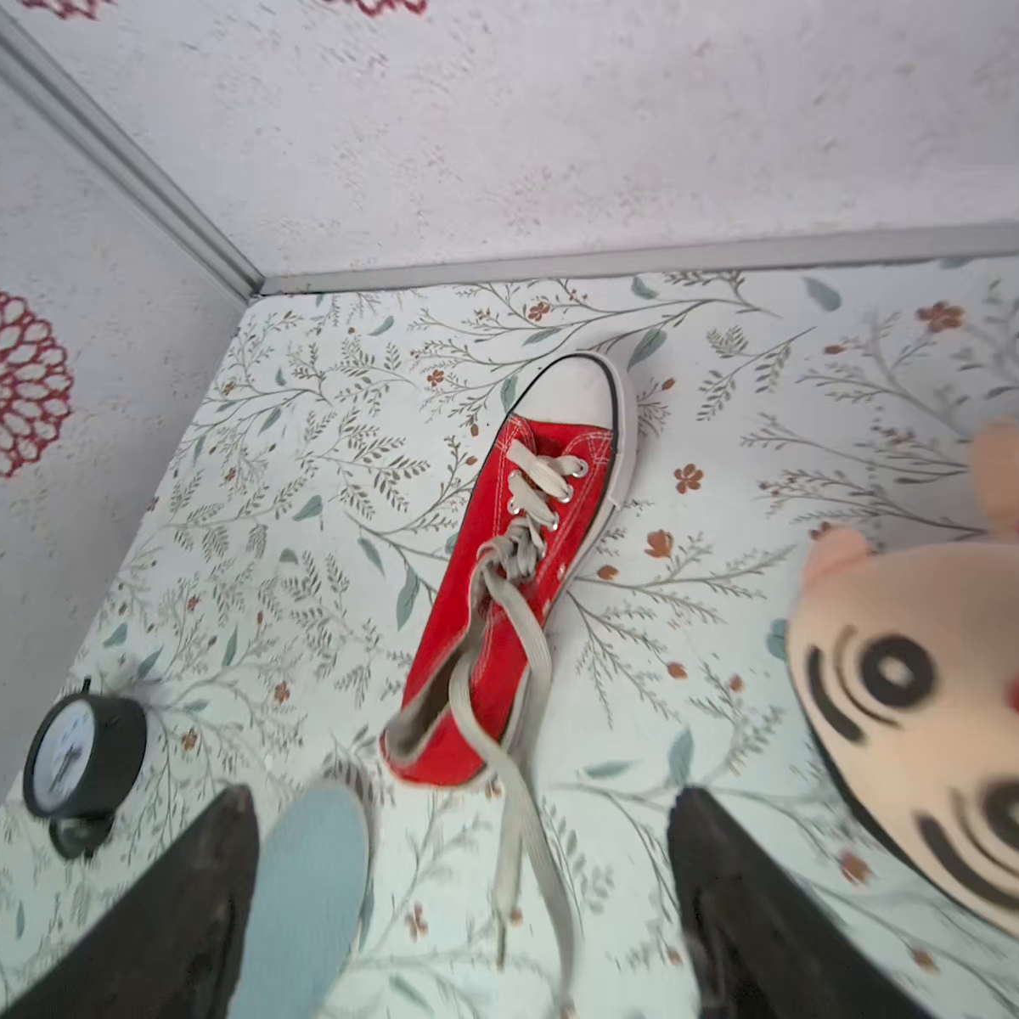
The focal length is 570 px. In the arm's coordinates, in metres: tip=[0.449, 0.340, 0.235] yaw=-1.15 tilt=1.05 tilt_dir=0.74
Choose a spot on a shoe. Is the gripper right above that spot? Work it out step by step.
Shoe: pixel (553, 482)
Where the gripper would land: (696, 837)
Offset right in the picture ~ -0.037 m
Offset up in the picture ~ 0.157 m
Picture right, in the arm's axes = (cos(yaw), sin(yaw)) = (cos(-1.15), sin(-1.15)) = (0.408, -0.913)
Picture up, in the arm's axes = (-sin(yaw), cos(yaw)) = (0.913, 0.408)
Move = offset right * picture right + offset up * picture up = -0.037 * (0.408, -0.913) + 0.157 * (0.913, 0.408) = (0.128, 0.098) m
New position = tip + move = (0.449, 0.340) + (0.128, 0.098) = (0.577, 0.438) m
Distance to move = sqrt(0.128**2 + 0.098**2) = 0.161 m
Lined up (within 0.02 m)? 0.161 >= 0.02, so no
